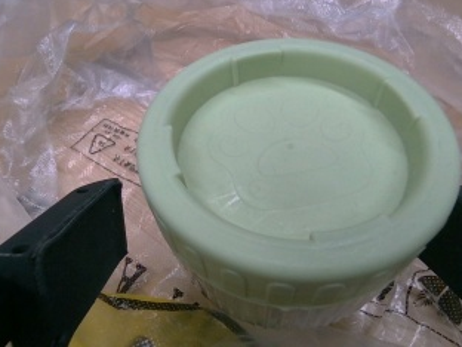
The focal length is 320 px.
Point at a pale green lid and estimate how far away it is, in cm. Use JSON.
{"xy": [298, 150], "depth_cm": 8.8}
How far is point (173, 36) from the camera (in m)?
0.227
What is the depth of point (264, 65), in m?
0.104
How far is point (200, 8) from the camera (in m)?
0.196
